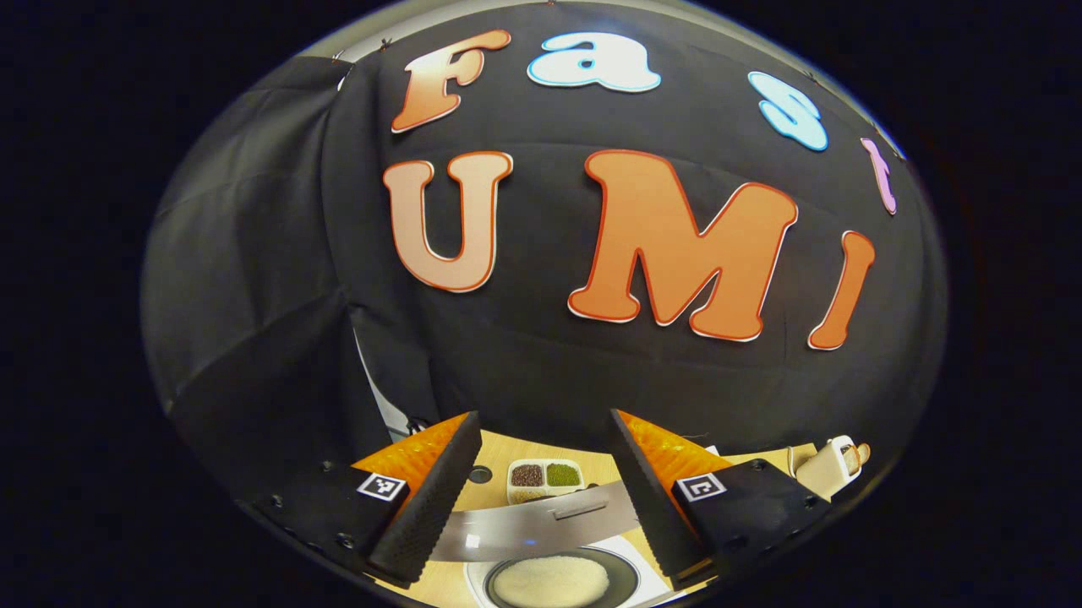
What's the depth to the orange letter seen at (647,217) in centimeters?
34.7 centimetres.
